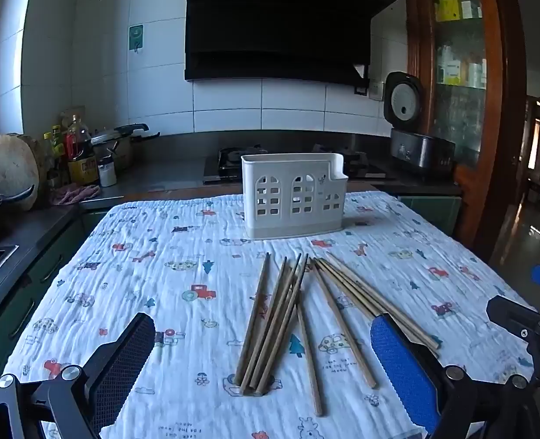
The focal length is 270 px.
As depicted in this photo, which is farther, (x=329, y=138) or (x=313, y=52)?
(x=329, y=138)

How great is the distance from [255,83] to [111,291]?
3.796 feet

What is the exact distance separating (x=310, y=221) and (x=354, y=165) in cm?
72.6

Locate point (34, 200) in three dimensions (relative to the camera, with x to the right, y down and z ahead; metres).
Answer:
(-0.794, -0.086, 0.647)

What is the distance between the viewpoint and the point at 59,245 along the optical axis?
0.604 m

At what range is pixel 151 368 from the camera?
0.745 feet

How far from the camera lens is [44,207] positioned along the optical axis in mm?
697

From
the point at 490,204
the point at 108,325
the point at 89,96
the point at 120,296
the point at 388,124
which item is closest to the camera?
the point at 108,325

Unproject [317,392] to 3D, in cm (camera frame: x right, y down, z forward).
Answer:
(4.4, 15.6, 20.5)

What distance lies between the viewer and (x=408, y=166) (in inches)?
43.45

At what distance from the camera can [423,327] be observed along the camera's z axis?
0.916 feet

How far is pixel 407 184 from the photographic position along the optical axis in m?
0.960

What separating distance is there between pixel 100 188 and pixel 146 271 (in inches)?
26.19

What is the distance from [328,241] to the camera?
48.7 cm

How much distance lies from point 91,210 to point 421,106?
1601 mm

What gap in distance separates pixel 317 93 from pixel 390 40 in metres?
0.592

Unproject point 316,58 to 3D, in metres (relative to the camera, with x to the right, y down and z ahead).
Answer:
(0.223, -0.770, 1.103)

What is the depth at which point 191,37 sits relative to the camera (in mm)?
956

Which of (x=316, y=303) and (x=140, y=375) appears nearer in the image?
(x=140, y=375)

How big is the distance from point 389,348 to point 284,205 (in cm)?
38.9

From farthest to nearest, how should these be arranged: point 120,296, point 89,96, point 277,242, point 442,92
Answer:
point 442,92
point 89,96
point 277,242
point 120,296

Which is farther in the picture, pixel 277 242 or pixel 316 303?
pixel 277 242

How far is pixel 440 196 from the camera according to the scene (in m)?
0.980
